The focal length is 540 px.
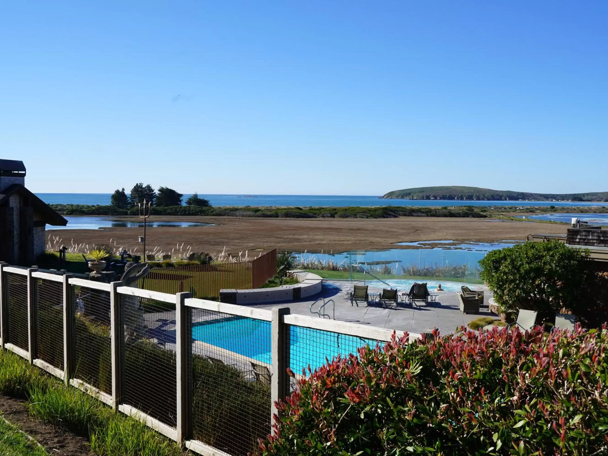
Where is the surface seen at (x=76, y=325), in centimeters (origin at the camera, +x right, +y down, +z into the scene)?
(-325, 139, 767)

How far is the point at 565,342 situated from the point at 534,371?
455mm

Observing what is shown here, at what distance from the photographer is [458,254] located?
114ft

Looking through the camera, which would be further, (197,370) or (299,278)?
(299,278)

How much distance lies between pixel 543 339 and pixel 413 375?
0.82m

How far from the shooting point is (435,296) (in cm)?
2096

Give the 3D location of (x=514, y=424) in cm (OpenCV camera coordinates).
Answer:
(102, 95, 261)

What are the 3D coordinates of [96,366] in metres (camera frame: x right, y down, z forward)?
(-2.78, 1.86, 7.21)

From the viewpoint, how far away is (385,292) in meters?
18.8

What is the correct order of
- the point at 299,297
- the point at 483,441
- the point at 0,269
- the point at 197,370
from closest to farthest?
the point at 483,441
the point at 197,370
the point at 0,269
the point at 299,297

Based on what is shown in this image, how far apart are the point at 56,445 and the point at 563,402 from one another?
5.07 meters

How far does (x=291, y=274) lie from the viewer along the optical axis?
78.0 ft

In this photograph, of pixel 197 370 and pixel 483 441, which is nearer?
pixel 483 441

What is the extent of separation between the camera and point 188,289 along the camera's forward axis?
18.5 metres

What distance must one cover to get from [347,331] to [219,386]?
89.1 inches

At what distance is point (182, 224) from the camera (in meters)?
73.8

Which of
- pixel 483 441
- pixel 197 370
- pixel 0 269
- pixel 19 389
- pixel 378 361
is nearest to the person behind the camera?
pixel 483 441

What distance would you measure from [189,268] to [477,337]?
672 inches

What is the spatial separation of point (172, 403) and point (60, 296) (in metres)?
3.70

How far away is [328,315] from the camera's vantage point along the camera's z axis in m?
17.3

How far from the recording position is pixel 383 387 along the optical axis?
3.05 m

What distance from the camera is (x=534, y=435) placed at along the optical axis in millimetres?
2551
